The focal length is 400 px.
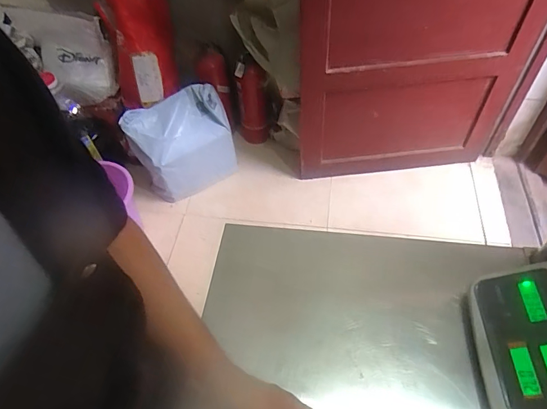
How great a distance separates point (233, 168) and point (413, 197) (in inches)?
30.96

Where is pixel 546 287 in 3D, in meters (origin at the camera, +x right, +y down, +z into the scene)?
(0.352, 0.107, 0.521)

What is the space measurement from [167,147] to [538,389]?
132.4 centimetres

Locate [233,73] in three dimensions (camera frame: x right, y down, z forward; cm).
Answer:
(-16.5, -53.6, 165.2)

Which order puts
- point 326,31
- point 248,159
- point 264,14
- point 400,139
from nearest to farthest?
1. point 326,31
2. point 264,14
3. point 400,139
4. point 248,159

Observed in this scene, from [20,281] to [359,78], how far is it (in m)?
1.326

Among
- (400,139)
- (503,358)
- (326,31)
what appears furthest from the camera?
(400,139)

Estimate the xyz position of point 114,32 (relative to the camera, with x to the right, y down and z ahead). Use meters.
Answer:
(-0.605, -0.657, 1.536)

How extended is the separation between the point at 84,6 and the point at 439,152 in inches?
59.91

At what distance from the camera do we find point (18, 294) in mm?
239

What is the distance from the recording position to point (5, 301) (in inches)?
9.22

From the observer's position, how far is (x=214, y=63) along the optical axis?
5.477 feet

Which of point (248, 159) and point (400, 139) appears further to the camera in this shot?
point (248, 159)

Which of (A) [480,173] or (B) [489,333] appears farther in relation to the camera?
(A) [480,173]

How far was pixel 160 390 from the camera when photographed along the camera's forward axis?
1.573 ft

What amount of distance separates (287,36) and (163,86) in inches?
20.53

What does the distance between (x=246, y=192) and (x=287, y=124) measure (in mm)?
352

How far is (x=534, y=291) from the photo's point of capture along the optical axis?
527 mm

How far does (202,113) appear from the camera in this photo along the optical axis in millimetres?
1592

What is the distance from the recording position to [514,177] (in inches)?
67.26

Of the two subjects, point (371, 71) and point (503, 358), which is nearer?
point (503, 358)

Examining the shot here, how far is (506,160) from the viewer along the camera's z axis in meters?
1.773

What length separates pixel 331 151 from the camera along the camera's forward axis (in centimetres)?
164.4
